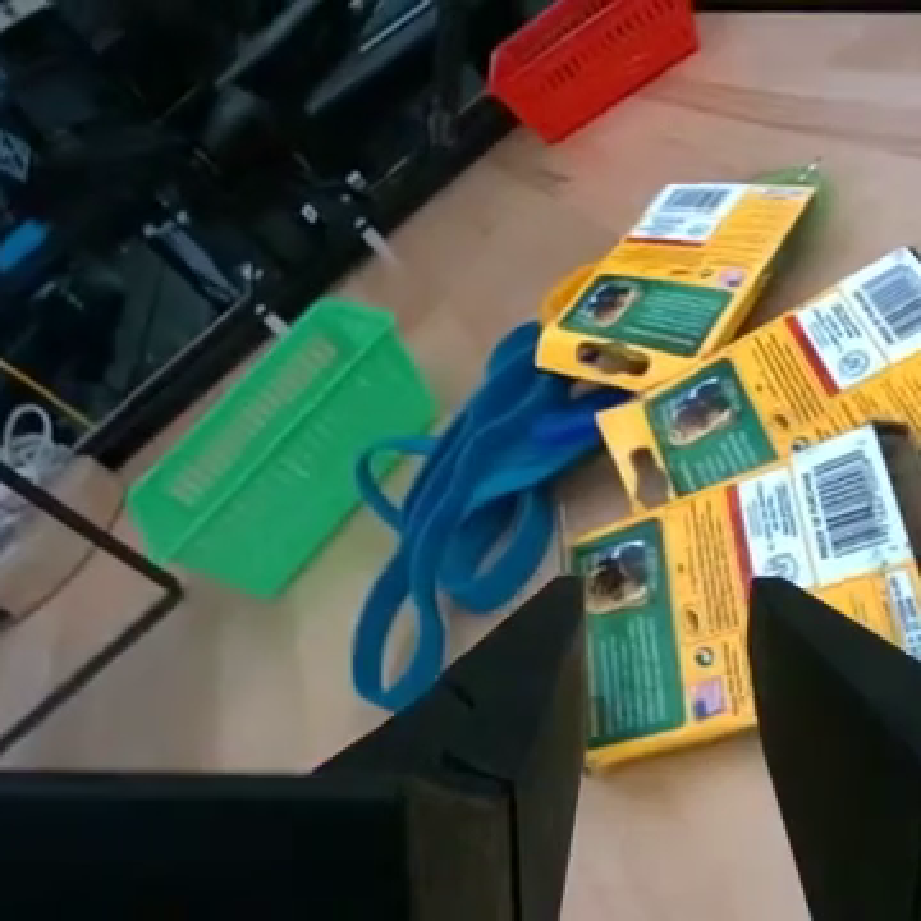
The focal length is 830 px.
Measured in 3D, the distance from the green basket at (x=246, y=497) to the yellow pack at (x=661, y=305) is 191 mm.
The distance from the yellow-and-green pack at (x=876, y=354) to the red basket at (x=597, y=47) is 386 mm.
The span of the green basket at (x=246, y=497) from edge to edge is 134 mm.
